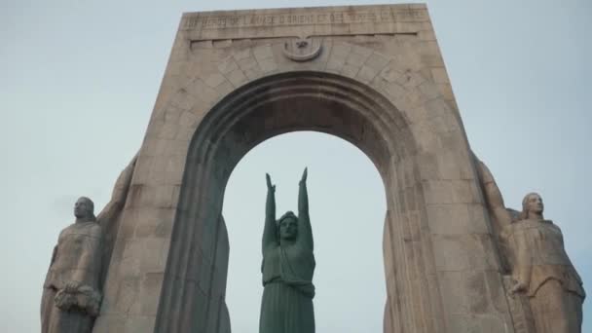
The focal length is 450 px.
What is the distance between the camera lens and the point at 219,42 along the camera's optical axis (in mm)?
11727

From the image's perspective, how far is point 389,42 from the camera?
37.7ft

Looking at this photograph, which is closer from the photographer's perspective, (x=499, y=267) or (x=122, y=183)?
(x=499, y=267)

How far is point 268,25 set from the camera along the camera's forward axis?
1192 centimetres

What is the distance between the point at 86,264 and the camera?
25.9 feet

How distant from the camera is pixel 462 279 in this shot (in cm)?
768

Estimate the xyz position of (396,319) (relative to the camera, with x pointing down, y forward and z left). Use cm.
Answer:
(312, 910, -205)

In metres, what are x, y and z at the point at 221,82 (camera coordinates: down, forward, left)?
(-2.03, 10.80, 1.80)

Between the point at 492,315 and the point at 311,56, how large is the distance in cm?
698

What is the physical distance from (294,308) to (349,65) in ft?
19.4

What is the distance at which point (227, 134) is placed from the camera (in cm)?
1086

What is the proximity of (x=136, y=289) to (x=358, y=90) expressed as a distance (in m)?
6.56

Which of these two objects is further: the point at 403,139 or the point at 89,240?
the point at 403,139

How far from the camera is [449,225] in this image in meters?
8.33

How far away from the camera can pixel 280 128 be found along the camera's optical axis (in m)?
12.2

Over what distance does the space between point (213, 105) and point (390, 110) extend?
4.12 metres

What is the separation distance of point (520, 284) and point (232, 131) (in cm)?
698

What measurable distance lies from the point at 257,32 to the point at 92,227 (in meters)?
6.41

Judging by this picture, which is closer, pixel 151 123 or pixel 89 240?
pixel 89 240

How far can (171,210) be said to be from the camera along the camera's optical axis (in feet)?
28.7

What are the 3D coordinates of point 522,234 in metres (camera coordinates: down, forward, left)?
(1.23, 8.12, -4.11)
